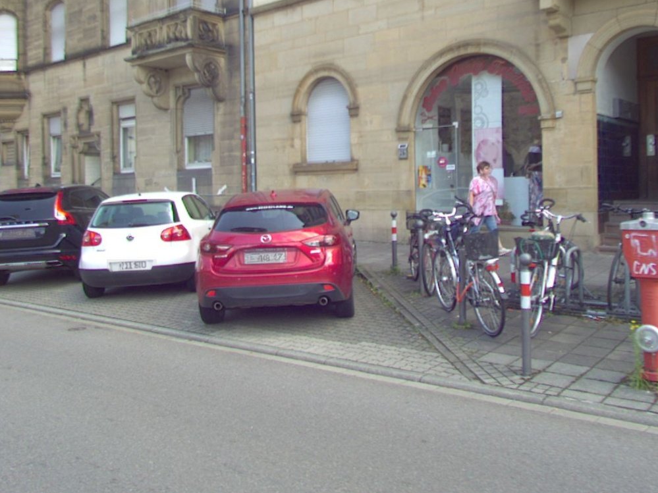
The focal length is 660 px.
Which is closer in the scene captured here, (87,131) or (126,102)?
(126,102)

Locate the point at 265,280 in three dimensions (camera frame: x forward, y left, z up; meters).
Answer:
(6.82, 0.66, -0.33)

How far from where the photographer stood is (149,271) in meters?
9.08

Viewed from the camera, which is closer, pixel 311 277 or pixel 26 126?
pixel 311 277

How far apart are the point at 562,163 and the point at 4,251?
9.26m

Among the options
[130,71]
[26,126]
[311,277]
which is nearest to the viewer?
[311,277]

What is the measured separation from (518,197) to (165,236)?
6.76 metres

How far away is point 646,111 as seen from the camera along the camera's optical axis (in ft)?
41.6

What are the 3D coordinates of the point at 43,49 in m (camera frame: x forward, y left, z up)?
(21.65, 9.69, 6.50)

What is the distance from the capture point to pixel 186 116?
1754cm

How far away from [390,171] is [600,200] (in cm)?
401

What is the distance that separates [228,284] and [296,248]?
0.79m

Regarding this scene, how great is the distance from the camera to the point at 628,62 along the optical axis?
40.0 ft

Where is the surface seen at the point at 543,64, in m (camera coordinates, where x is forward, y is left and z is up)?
(11.07, -3.66, 3.01)

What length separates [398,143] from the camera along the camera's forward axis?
13.0m

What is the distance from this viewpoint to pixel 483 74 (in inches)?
481

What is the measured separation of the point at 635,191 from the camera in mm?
12733

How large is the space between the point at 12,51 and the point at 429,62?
17.0 metres

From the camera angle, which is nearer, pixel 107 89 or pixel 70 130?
pixel 107 89

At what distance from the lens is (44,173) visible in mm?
22229

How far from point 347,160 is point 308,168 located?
91 cm

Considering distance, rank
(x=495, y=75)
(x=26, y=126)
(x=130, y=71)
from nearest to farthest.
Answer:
(x=495, y=75) → (x=130, y=71) → (x=26, y=126)

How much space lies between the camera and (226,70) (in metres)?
16.1
